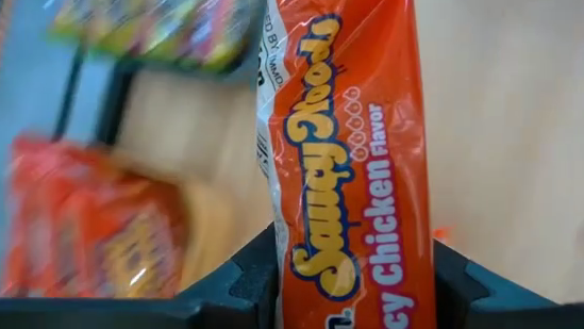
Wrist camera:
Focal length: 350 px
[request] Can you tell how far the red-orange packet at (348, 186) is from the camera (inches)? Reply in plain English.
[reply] That's 2.6 inches.
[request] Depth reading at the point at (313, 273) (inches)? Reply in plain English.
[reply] Somewhere near 2.6 inches.
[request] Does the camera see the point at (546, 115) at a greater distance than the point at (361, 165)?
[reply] Yes
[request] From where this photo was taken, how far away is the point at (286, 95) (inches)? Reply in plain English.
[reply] Roughly 3.0 inches from the viewpoint.
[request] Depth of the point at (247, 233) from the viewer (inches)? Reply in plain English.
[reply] 14.1 inches.
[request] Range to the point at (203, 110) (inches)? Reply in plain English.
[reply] I'd estimate 15.2 inches.
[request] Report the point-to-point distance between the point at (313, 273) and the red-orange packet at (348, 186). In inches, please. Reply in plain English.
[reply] That's roughly 0.7 inches.
